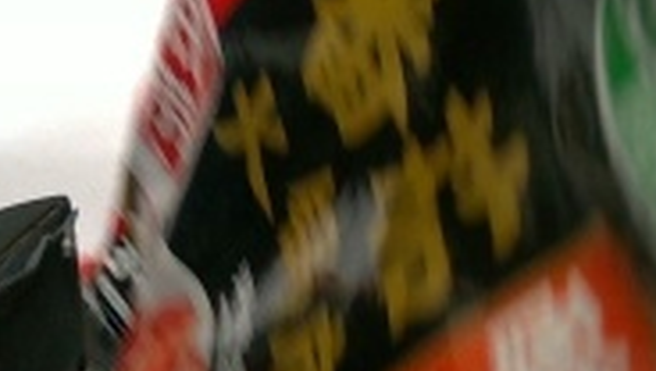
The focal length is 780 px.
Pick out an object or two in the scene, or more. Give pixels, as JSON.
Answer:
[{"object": "packet", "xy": [547, 290]}]

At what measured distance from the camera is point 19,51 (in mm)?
327

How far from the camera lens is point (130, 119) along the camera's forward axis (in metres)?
0.285

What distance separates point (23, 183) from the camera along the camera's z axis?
0.280 m

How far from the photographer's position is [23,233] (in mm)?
77

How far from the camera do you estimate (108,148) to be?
0.915 feet

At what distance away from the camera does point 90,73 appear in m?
0.306
